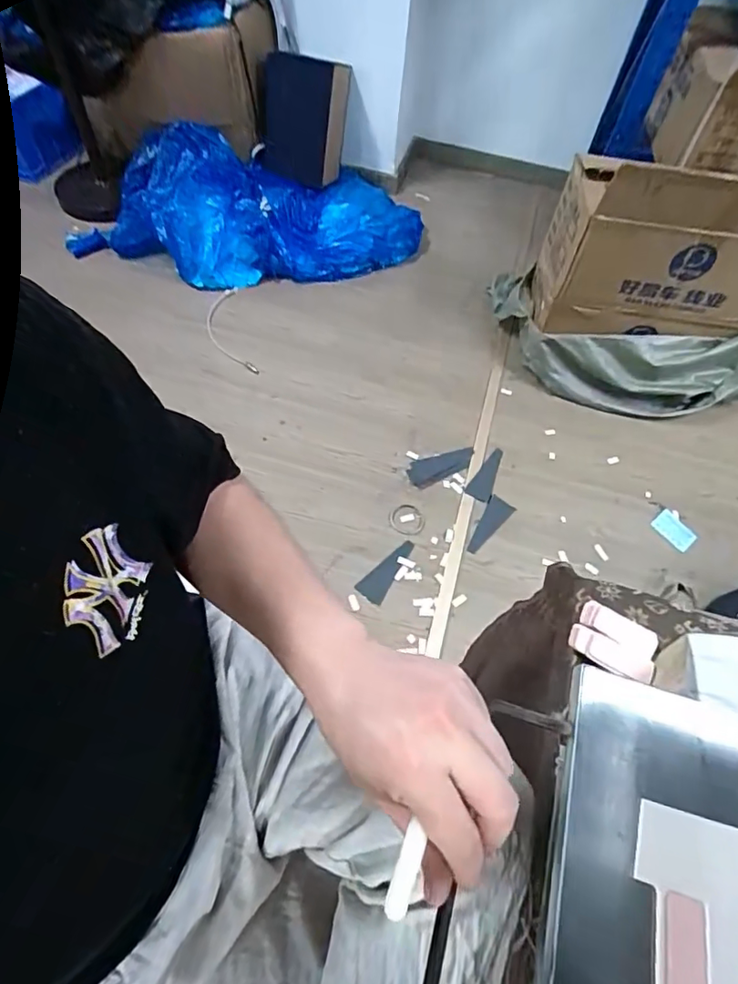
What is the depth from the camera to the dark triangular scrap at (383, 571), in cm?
128.4
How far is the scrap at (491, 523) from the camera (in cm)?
136.7
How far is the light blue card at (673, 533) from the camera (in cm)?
137.9
